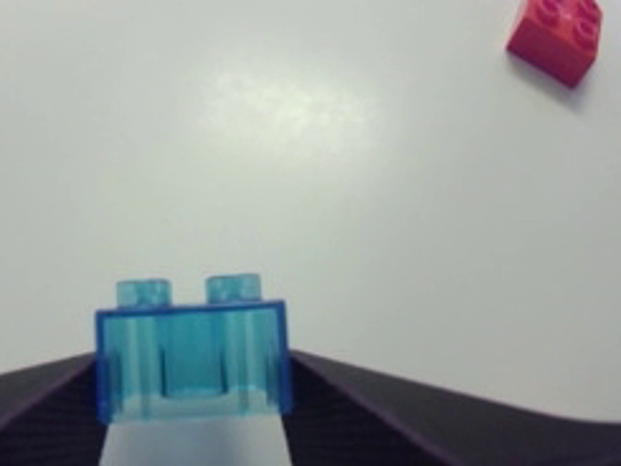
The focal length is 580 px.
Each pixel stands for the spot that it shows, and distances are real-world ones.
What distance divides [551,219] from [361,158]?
0.066 meters

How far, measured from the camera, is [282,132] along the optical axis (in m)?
0.172

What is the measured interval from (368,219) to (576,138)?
3.51 inches

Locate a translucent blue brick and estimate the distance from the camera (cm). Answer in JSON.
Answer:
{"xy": [196, 353], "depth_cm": 8.8}

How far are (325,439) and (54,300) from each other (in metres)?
0.096

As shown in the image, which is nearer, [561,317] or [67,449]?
[67,449]

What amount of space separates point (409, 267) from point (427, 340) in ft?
0.070

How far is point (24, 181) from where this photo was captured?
0.153 metres

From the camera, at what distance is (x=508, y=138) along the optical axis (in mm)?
185

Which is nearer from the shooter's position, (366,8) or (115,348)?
(115,348)

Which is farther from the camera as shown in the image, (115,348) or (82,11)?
(82,11)

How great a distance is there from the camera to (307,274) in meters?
0.156

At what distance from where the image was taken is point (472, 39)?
0.201 m

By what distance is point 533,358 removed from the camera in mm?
157

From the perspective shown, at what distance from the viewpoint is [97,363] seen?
0.084 m

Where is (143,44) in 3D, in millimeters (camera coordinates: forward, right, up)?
(178, -54, 63)

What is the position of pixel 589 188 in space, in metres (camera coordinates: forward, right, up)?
(0.184, 0.098, 0.014)

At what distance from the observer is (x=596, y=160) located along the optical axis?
0.189 m
